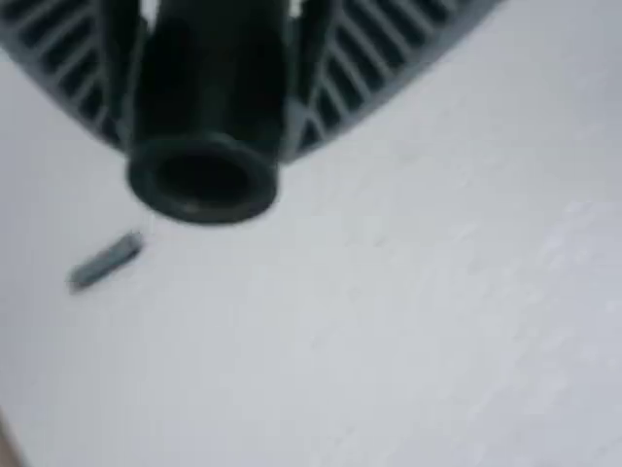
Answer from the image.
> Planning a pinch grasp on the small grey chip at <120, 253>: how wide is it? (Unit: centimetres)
1.3 centimetres
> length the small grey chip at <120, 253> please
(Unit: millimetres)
48 millimetres
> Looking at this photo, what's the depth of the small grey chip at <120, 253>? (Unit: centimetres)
25.5 centimetres
